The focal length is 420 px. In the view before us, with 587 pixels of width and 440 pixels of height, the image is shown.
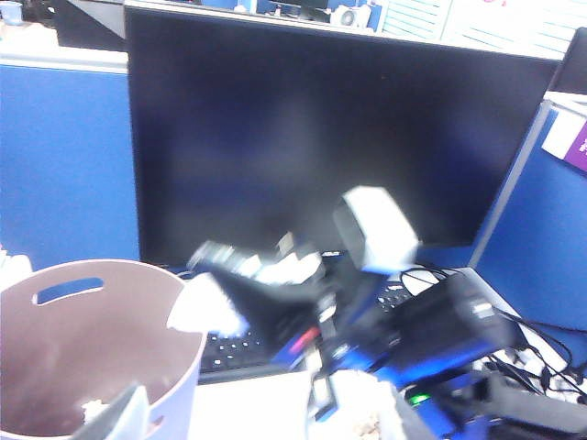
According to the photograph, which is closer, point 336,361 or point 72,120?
point 336,361

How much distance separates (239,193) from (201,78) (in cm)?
17.0

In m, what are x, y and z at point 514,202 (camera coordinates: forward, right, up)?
(0.986, 0.501, 0.045)

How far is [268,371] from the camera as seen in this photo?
2.155ft

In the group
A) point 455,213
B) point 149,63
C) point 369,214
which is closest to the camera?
point 369,214

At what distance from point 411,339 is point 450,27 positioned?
10.999 ft

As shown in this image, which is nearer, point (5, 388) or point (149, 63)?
point (5, 388)

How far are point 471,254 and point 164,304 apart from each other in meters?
0.856

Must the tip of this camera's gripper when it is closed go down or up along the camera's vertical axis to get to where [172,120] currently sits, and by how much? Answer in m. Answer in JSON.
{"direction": "up", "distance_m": 0.164}

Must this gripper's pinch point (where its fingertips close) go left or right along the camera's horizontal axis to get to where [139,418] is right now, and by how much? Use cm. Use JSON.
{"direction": "left", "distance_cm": 2.5}

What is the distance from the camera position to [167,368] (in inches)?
19.57

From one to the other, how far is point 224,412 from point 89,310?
0.835 feet

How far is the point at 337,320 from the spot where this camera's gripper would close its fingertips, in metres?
0.195

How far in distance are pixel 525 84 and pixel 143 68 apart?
562 millimetres

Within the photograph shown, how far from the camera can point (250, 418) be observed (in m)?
0.600

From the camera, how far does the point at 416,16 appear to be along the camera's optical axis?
3416mm

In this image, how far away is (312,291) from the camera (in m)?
0.286

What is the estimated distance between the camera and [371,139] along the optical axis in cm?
62.4

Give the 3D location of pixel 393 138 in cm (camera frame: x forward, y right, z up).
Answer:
(63.7, 14.2, 12.6)

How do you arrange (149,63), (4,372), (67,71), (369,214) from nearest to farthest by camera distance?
(369,214), (4,372), (149,63), (67,71)

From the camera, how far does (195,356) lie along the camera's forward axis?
0.438 metres

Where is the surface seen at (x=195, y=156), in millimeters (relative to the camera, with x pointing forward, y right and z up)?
(555, -140, 86)

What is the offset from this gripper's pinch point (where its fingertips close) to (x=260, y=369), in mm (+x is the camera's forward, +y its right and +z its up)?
(557, -54, -195)

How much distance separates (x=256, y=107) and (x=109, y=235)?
36.9 cm

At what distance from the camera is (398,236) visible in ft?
0.839

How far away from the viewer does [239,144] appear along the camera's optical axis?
0.565 m

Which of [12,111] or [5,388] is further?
[12,111]
